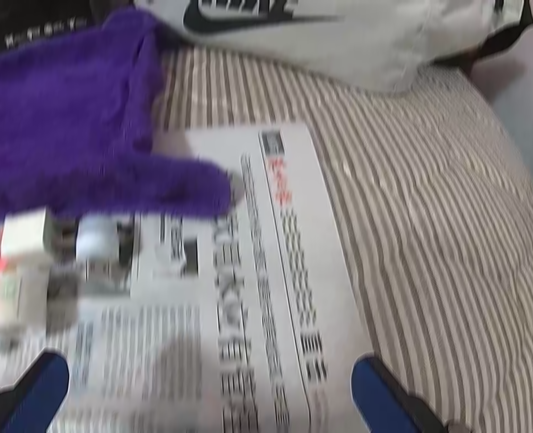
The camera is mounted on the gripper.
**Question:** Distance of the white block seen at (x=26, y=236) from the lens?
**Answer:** about 14.7 cm

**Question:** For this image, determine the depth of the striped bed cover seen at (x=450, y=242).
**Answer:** about 20.4 cm

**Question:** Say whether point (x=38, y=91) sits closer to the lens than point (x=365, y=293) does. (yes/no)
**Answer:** no

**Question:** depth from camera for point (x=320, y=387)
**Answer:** about 14.0 cm

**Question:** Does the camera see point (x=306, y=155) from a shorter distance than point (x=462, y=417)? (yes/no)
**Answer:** no

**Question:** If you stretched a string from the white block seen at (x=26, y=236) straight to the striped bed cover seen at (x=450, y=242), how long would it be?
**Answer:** about 25.7 cm

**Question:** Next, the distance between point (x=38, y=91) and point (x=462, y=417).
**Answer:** about 41.4 cm

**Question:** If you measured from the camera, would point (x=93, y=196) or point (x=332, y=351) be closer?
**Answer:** point (x=332, y=351)

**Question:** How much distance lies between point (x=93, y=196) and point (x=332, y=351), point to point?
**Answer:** about 15.2 cm

